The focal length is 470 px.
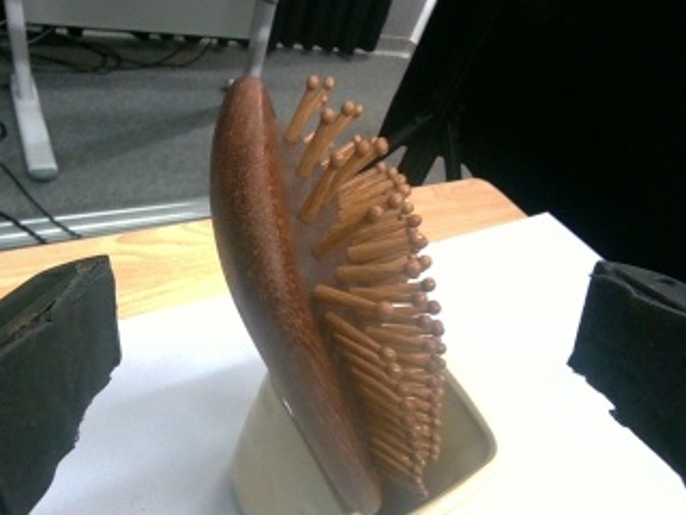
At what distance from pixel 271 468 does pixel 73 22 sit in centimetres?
153.9

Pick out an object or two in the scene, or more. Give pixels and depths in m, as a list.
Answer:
- hairbrush [275,301]: 0.076 m

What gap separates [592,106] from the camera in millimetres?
1203

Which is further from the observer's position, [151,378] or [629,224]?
[629,224]

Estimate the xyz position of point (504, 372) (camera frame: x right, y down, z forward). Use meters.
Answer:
(0.126, 0.090, 0.377)

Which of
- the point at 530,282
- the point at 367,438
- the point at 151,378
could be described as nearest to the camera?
the point at 367,438

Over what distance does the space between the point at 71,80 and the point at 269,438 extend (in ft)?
5.695

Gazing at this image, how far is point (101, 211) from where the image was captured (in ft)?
3.830

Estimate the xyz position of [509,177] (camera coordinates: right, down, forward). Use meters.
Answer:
(0.492, -0.240, 1.438)

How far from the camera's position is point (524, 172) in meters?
1.395

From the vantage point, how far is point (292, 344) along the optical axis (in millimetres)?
80

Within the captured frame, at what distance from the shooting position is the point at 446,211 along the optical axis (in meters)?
0.546

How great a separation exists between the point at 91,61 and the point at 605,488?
6.290 feet

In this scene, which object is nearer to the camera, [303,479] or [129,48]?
[303,479]

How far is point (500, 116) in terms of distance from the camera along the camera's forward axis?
146.2cm

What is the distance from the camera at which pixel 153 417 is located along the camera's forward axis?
10.07 inches

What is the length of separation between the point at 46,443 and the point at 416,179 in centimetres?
158.9

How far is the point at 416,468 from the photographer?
0.123m
